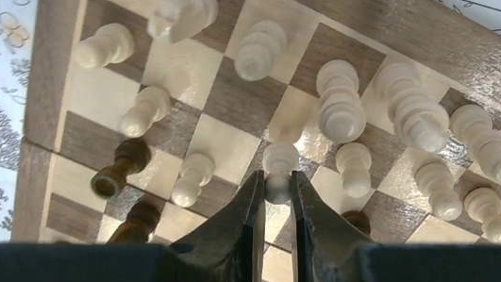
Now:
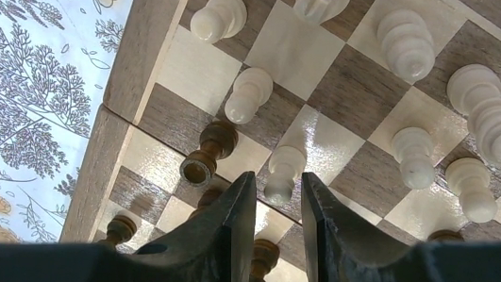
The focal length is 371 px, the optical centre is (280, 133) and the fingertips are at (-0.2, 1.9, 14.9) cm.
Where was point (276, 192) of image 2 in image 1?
[185, 195]
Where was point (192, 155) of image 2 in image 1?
[101, 171]
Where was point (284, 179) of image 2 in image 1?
[191, 183]
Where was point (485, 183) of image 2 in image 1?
[365, 162]
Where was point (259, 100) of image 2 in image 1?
[156, 114]
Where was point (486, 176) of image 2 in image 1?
[366, 157]
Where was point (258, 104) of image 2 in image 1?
[153, 118]
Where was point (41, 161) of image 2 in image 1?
out of view
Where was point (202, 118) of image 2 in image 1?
[115, 138]
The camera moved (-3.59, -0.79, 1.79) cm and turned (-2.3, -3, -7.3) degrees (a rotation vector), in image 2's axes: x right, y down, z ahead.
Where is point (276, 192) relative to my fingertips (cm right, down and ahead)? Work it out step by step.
Match in image 1: (185, 195)
Lens distortion: small
Corrected for the turn = (185, 195) rotated by (2.3, 3, 7.3) degrees = (200, 168)
Shift in x = 200 - 276 = -76 px
Pixels from centre = 200 - 280 = -80 px
Depth = (focal length × move right - pixels from centre × move ahead) / shift = (371 × (-3.59) - (-80) × 1.79) / (-76) = (-1331.89 - (-143.2)) / (-76) = -1188.69 / (-76) = 15.6 cm
Right of the camera = (x - centre x) × depth / focal length = (276 - 280) × 15.6 / 371 = -0.2 cm
Down from the camera = (y - centre y) × depth / focal length = (192 - 133) × 15.6 / 371 = 2.5 cm
Offset = (right, down, depth) - fingertips = (-0.2, 2.5, 15.6) - (-0.2, 1.9, 14.9) = (0.0, 0.6, 0.7) cm
Between the fingers? yes
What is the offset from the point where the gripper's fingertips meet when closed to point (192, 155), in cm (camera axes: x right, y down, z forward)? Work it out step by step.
Match in image 1: (101, 171)
Lens distortion: small
Corrected for the turn = (101, 171) rotated by (2.3, 3, 7.3) degrees = (122, 134)
Shift in x = 122 - 192 = -70 px
Pixels from centre = 122 - 280 = -158 px
Depth = (focal length × move right - pixels from centre × move ahead) / shift = (371 × (-3.59) - (-158) × 1.79) / (-70) = (-1331.89 - (-282.82)) / (-70) = -1049.07 / (-70) = 15.0 cm
Right of the camera = (x - centre x) × depth / focal length = (192 - 280) × 15.0 / 371 = -3.6 cm
Down from the camera = (y - centre y) × depth / focal length = (155 - 133) × 15.0 / 371 = 0.9 cm
Offset = (right, down, depth) - fingertips = (-3.6, 0.9, 15.0) - (-0.2, 1.9, 14.9) = (-3.4, -1.0, 0.1) cm
Between the fingers? maybe
